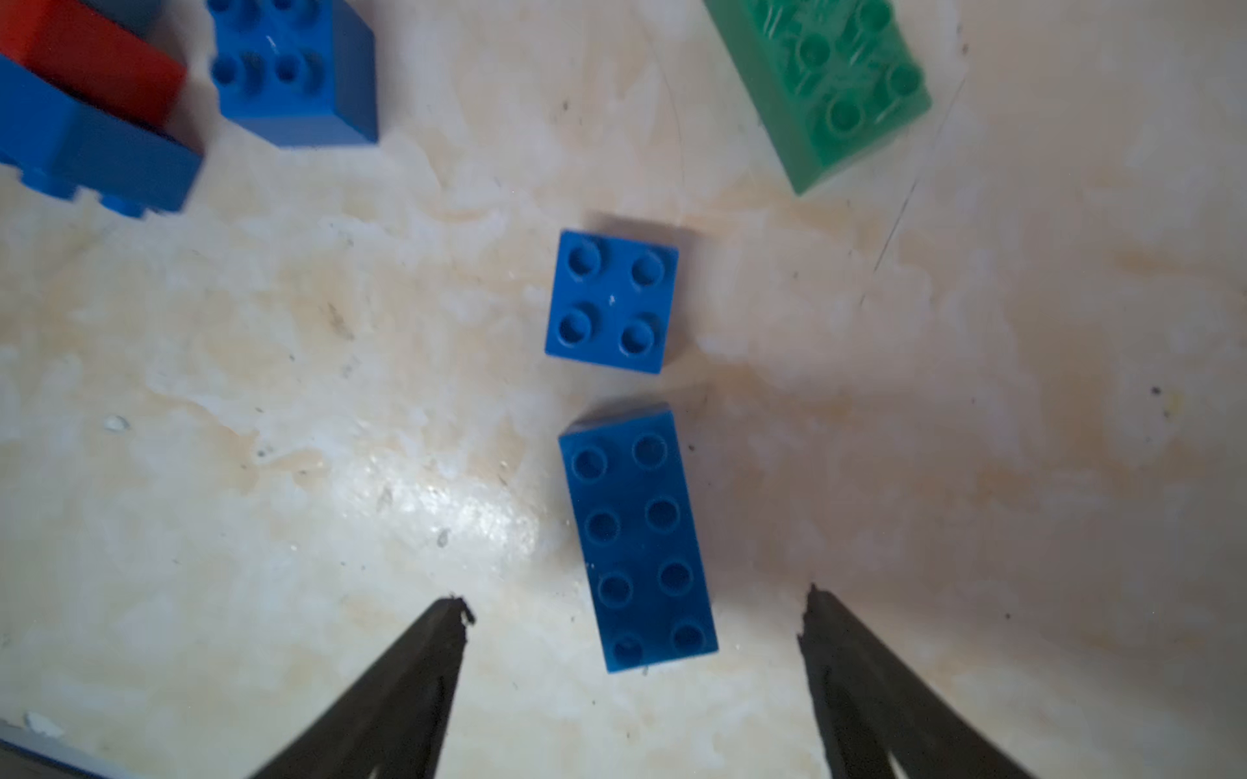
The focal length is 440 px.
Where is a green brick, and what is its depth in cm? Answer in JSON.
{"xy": [831, 80], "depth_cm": 11.3}
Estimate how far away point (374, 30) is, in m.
0.14
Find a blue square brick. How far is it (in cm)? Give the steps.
Pixel: (611, 301)
Endpoints: (552, 293), (670, 311)
Size in the image = √((670 - 552)² + (311 - 293)²) = 119 px
Physical size ≈ 3.2 cm
Distance = focal length × physical size / size in the image = 440 × 3.2 / 119 = 11.8 cm
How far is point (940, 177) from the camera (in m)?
0.13
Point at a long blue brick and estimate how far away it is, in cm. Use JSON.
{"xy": [638, 539], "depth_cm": 12.0}
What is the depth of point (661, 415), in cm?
12.0
